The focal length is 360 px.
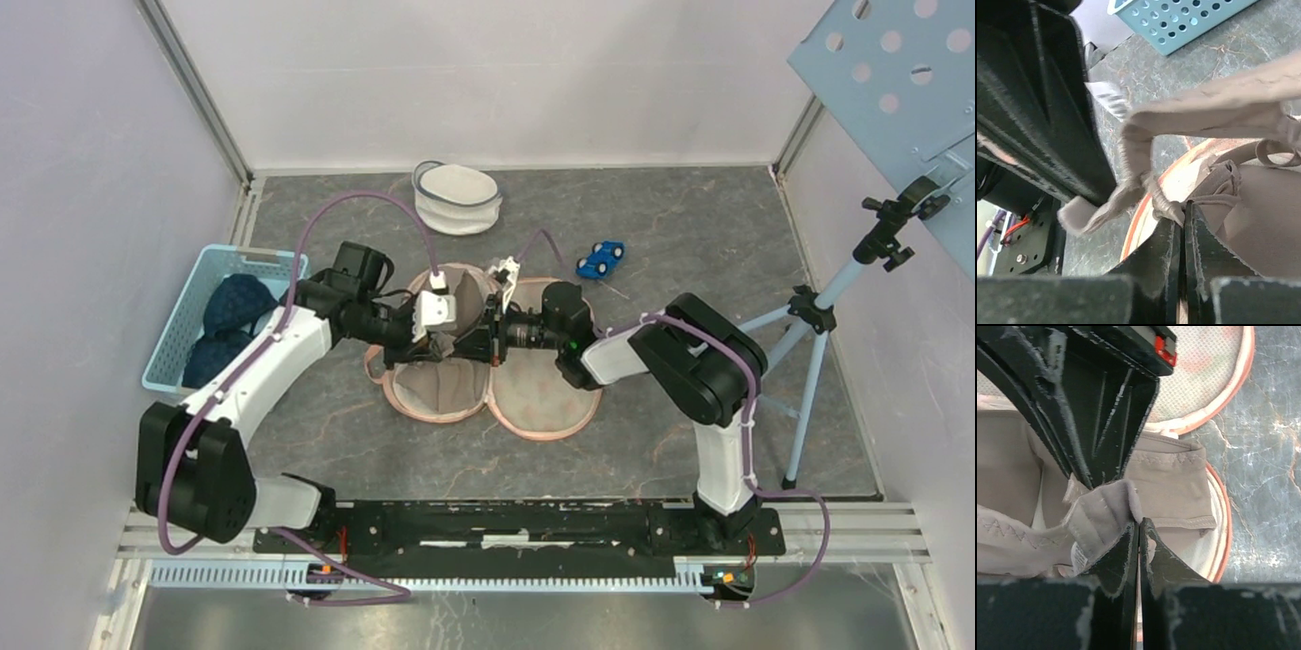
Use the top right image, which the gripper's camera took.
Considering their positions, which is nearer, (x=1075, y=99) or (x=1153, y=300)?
(x=1153, y=300)

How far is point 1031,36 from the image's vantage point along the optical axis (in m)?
0.139

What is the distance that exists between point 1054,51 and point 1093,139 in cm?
4.0

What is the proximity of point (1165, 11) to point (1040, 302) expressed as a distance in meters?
0.397

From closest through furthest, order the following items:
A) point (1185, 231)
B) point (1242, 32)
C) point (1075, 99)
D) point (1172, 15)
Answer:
point (1185, 231) < point (1075, 99) < point (1242, 32) < point (1172, 15)

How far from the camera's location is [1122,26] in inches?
24.41

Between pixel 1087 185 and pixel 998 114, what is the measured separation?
0.039 metres

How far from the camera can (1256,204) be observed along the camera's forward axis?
0.181m

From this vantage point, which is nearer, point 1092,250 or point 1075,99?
point 1075,99

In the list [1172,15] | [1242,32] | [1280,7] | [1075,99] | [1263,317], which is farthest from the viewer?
[1172,15]

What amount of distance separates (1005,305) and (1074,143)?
0.110 meters

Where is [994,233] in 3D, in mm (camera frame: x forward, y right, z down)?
(499, -187, 94)

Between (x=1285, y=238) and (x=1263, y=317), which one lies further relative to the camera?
(x=1285, y=238)

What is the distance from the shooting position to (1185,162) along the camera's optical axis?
0.886 ft

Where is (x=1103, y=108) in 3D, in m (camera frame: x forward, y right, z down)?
(0.481, -0.044, -0.070)

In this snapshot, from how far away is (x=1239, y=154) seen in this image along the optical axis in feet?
0.706

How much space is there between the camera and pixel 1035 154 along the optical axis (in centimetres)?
12.9

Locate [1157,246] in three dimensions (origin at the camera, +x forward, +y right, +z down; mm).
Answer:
(98, 5, 23)

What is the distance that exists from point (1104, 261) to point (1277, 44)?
25.2cm

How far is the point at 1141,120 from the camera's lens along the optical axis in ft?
0.379

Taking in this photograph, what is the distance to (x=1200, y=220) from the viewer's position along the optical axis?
0.117 meters

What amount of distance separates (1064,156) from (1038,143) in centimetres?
1.1

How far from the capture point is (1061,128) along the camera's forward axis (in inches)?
5.53
